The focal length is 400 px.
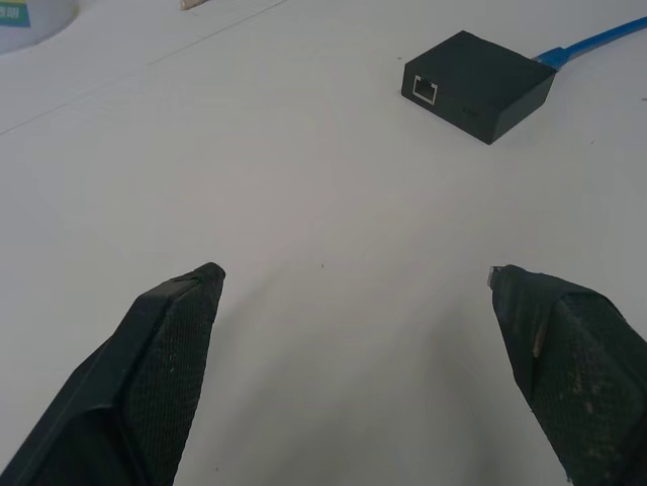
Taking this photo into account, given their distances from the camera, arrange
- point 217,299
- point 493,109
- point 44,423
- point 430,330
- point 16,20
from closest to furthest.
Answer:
point 44,423 < point 217,299 < point 430,330 < point 493,109 < point 16,20

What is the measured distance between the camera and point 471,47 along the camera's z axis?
0.198 meters

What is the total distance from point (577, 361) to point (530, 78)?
15.8cm

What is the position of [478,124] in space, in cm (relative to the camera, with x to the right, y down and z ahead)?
(7.1, -5.5, 18.1)

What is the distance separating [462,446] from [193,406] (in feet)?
0.239

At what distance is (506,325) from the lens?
9.1 centimetres

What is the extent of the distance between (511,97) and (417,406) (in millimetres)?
138

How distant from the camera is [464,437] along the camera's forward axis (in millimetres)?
108

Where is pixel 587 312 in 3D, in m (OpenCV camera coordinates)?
(0.046, 0.012, 0.069)

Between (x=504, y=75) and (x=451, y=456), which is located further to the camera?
(x=504, y=75)

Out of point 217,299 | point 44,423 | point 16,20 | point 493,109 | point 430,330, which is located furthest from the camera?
point 16,20

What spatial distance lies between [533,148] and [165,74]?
21.1 cm

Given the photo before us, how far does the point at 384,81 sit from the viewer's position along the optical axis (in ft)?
0.717

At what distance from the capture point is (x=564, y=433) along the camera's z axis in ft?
0.229

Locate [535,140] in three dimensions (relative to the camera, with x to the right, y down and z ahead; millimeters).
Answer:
(99, -49, 185)

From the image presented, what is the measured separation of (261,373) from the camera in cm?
12.1

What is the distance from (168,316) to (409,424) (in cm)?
7.8

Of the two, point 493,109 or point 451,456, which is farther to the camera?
point 493,109

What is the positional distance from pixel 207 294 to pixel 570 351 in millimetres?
74

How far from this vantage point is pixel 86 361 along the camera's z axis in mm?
64

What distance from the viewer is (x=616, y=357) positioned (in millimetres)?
60

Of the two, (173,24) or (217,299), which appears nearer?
(217,299)

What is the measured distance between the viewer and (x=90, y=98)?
0.233 metres
